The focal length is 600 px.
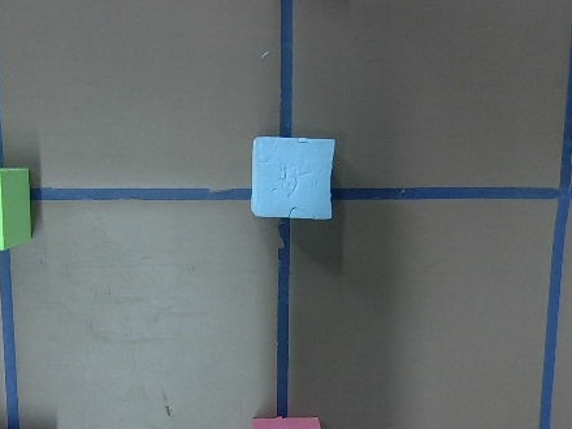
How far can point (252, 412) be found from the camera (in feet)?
1.735

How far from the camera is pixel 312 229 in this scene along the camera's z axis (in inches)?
20.44

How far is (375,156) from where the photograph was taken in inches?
20.39

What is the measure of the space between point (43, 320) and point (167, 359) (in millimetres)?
112

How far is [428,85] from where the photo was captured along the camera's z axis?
1.695 feet

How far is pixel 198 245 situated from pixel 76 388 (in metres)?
0.168

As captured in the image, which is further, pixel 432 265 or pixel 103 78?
pixel 432 265

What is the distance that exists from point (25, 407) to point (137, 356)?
111 mm

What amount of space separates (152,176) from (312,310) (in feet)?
0.589

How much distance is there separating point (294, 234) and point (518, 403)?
25.5cm

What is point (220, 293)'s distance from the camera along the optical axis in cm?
51.7

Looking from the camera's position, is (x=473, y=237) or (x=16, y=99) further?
(x=473, y=237)

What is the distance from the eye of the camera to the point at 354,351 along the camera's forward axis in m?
0.531

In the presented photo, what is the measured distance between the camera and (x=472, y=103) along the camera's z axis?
521 mm

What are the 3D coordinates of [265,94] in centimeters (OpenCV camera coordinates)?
(-1.7, -9.9, 50.7)

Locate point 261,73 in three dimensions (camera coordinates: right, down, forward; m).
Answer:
(-0.020, -0.116, 0.505)

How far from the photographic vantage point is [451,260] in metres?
0.531

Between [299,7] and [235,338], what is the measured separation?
0.283m

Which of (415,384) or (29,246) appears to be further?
(415,384)

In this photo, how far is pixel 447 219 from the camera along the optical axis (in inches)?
20.76

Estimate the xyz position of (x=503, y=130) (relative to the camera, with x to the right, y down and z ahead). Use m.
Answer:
(0.182, -0.070, 0.525)
